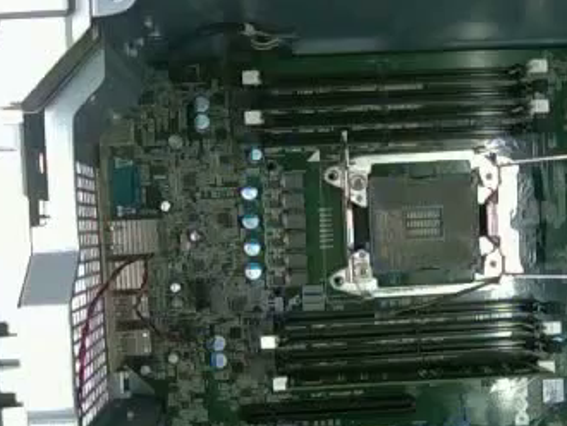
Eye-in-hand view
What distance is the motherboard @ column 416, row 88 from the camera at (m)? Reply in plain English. Measured from the camera, the motherboard @ column 416, row 88 is 0.361 m away.
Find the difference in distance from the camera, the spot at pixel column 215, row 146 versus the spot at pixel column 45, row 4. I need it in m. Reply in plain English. From the viewpoint, the spot at pixel column 215, row 146 is farther than the spot at pixel column 45, row 4 by approximately 0.149 m.
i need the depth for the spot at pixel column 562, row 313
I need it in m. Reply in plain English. The estimated depth of the spot at pixel column 562, row 313 from the camera is 0.363 m.
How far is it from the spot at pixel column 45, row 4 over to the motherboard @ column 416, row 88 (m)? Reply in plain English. The actual distance between the spot at pixel column 45, row 4 and the motherboard @ column 416, row 88 is close to 0.209 m.
